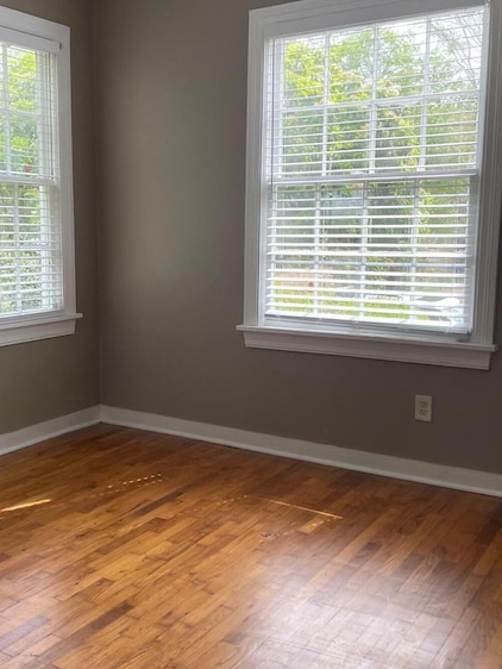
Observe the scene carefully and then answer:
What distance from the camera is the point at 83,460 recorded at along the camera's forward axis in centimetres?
396

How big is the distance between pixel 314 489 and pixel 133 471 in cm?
91

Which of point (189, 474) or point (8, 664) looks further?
point (189, 474)

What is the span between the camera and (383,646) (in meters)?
2.29

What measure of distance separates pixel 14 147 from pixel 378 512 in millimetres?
2594

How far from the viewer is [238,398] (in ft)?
13.8

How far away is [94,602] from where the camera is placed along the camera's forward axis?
2479mm

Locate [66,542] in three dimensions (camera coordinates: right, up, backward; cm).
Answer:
(-73, -82, -294)

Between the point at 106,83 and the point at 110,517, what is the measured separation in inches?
102

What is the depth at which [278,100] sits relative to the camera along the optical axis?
3883mm

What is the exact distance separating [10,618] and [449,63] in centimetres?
290

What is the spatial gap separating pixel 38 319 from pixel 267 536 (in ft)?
6.24

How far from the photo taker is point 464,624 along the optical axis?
242 cm

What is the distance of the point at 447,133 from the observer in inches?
137

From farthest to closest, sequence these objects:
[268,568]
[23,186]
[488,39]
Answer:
[23,186] → [488,39] → [268,568]

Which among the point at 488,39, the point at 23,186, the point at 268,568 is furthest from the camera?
the point at 23,186

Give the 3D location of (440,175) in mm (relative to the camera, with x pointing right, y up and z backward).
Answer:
(860, 722, -3497)

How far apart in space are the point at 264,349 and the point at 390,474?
3.01 feet

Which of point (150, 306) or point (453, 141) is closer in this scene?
point (453, 141)

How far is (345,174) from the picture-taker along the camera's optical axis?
374 cm

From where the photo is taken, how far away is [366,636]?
2.34 m

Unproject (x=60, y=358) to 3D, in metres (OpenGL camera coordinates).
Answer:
(-1.12, -0.14, -4.38)
